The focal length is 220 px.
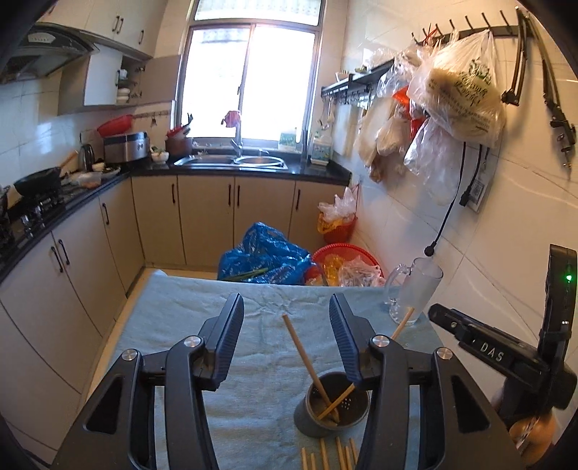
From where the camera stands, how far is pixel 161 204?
1.291 metres

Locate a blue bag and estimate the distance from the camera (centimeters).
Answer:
[263, 258], 85.5 centimeters

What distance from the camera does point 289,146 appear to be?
69.23 inches

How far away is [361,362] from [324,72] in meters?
1.998

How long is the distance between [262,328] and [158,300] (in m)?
0.244

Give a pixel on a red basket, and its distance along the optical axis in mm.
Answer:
(345, 262), 959 mm

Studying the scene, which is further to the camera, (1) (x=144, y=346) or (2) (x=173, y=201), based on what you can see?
(2) (x=173, y=201)

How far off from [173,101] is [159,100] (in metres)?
0.138

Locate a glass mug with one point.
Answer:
(413, 291)

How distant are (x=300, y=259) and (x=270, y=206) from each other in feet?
2.330

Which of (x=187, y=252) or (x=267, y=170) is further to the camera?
(x=187, y=252)

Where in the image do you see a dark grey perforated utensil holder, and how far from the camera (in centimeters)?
(310,417), 20.2 centimeters

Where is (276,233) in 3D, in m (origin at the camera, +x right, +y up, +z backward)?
(-0.045, 0.031, -0.909)

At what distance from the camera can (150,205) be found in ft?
4.203

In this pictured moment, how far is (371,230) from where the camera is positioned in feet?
3.531

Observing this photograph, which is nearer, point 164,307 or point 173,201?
point 164,307

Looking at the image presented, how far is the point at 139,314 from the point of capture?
38.0cm

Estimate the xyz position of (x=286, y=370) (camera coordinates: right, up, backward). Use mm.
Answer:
(-2, -228, -346)

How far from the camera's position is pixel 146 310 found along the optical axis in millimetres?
395

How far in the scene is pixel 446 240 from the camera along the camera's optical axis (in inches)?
22.68

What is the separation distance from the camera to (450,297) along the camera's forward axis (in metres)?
0.533
